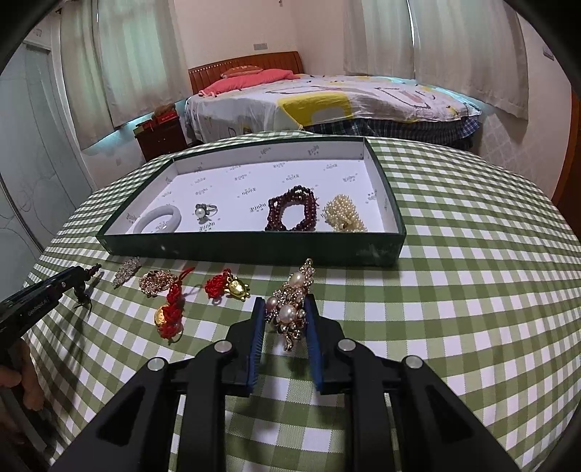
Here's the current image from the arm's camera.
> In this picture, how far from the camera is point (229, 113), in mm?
727 mm.
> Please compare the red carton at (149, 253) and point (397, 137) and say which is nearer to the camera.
No red carton in this image.
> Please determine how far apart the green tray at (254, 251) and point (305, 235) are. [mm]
43 mm.
